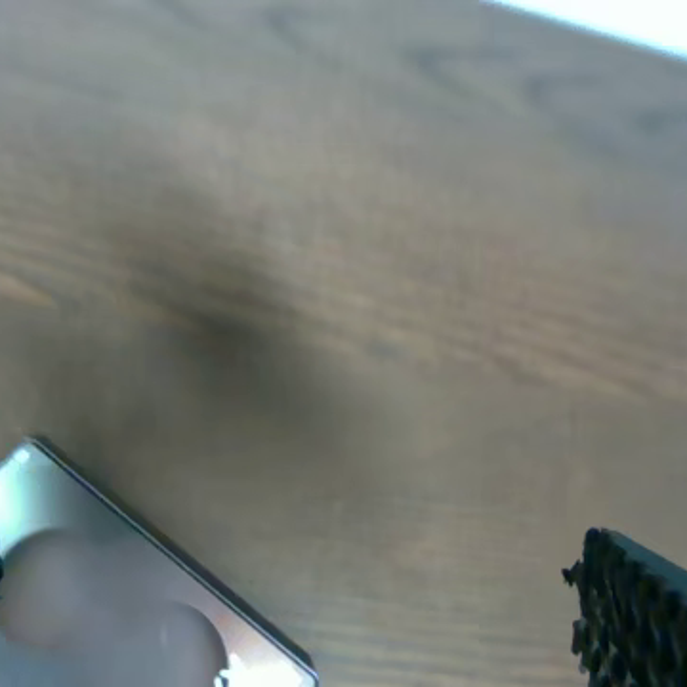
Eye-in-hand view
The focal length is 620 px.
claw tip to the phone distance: 19.2cm
